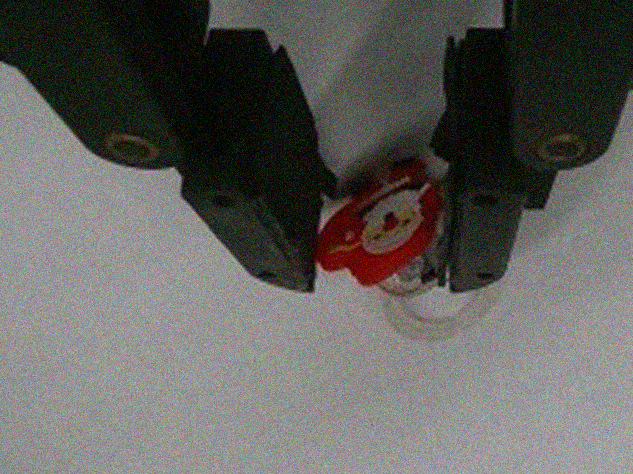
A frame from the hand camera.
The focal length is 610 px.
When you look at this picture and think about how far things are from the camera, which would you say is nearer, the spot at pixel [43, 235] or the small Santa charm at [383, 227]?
The small Santa charm at [383, 227]
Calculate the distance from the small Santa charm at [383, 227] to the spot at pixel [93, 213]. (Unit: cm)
Roughly 6 cm
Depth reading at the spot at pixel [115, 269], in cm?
Roughly 13 cm
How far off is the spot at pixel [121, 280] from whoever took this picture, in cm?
Roughly 13 cm
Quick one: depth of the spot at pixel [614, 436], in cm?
Roughly 12 cm
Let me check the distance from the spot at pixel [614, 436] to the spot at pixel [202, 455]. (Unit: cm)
Roughly 9 cm
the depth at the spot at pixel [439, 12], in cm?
Roughly 10 cm
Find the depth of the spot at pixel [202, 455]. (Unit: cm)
Roughly 14 cm
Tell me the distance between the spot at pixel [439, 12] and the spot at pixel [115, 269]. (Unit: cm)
Roughly 8 cm
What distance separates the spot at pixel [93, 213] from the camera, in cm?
Roughly 13 cm
